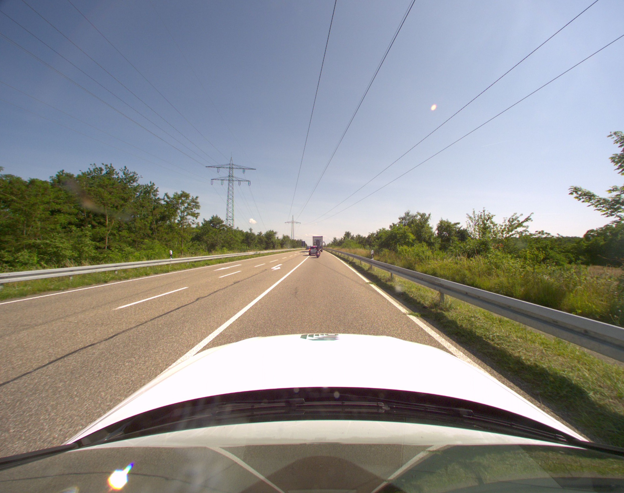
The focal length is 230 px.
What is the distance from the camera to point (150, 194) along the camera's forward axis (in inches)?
1235

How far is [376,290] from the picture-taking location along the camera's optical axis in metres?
7.70

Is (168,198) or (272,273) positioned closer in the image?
(272,273)

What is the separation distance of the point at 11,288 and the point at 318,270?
39.5 ft

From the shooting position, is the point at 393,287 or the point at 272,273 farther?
the point at 272,273

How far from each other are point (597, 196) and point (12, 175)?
31.9 m

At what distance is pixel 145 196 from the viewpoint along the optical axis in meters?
28.9

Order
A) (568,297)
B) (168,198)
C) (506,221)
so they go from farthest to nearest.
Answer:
1. (168,198)
2. (506,221)
3. (568,297)

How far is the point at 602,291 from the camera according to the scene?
218 inches

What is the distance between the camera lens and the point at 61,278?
29.8 feet

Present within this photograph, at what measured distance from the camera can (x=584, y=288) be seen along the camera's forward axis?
575 centimetres

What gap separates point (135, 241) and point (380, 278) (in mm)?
30260

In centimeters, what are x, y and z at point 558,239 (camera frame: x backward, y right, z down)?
(-4431, 4590, -106)

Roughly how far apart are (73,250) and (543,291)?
24213 mm

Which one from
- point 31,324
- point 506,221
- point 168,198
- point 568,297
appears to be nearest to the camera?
point 31,324

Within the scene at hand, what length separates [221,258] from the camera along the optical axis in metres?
23.3

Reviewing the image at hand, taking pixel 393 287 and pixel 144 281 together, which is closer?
pixel 393 287

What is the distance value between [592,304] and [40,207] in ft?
83.2

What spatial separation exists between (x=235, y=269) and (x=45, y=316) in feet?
33.3

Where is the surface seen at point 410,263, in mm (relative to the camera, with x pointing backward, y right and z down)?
(-16412, 6641, 1303)

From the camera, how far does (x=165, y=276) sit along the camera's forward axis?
12.4 meters

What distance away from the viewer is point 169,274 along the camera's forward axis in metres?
13.3

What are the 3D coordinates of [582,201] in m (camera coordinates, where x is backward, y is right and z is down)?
(-8.11, 9.26, -1.49)
